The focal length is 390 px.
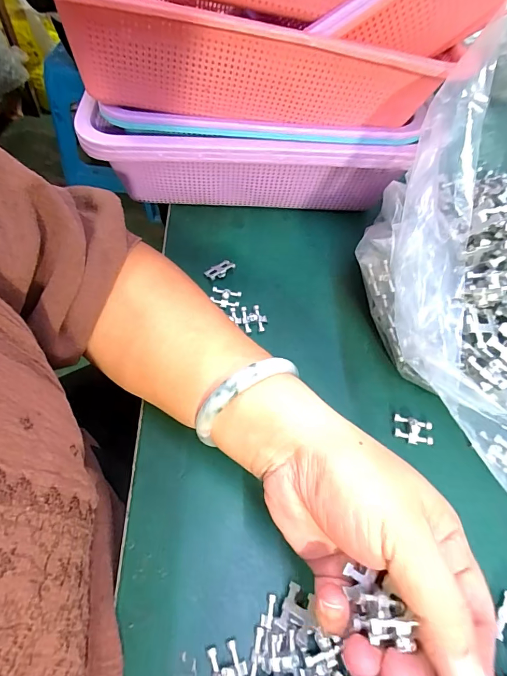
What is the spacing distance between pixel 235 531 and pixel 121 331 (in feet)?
0.455

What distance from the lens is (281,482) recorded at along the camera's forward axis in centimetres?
19.3

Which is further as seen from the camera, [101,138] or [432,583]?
[101,138]

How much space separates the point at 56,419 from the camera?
18.7 centimetres

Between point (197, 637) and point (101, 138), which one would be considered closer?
point (197, 637)

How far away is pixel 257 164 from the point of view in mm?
300

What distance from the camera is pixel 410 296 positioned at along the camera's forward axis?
0.258 m

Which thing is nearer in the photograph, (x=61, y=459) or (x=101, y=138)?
(x=61, y=459)

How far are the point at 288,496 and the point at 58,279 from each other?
0.166 m

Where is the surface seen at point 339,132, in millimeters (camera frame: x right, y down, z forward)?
(64, -157, 289)

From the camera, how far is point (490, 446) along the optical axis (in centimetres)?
28.3

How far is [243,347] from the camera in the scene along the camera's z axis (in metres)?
0.228

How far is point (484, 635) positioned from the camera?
0.591ft

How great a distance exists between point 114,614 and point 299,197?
33.8 cm

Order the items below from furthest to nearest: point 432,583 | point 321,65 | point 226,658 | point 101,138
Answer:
point 101,138
point 321,65
point 226,658
point 432,583

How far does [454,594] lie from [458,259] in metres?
0.176

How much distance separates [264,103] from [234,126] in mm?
30

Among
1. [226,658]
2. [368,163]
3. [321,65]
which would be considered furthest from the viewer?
[368,163]

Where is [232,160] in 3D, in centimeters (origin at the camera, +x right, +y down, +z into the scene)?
(-1.8, -14.1, 29.3)

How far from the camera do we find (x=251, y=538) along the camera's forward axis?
244 millimetres

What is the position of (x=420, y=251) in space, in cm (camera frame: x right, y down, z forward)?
(10.0, -5.5, 24.6)

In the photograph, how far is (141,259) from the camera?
25.4cm

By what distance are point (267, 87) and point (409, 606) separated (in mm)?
303
